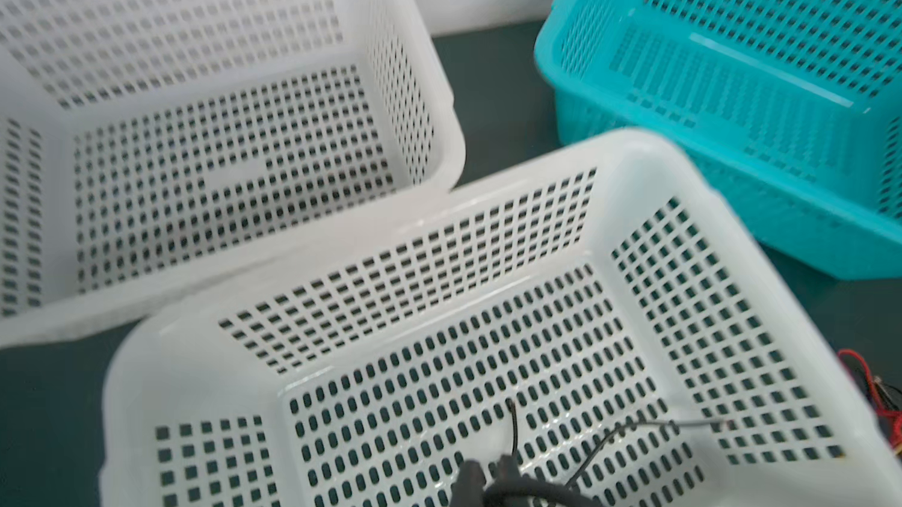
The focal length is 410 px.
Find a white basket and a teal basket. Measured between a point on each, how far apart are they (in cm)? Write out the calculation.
White basket: at (579, 288), depth ≈ 33.2 cm
Teal basket: at (843, 85), depth ≈ 41.2 cm
Difference in the image plane ≈ 34.5 cm
Depth difference = 41.2 - 33.2 = 8.0 cm
Straight-line distance = √(difference in the image plane² + depth difference²) = √(34.5² + 8.0²) = 35.4 cm
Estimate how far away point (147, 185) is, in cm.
34.3
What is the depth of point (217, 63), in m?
0.370
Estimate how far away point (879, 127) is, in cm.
40.5
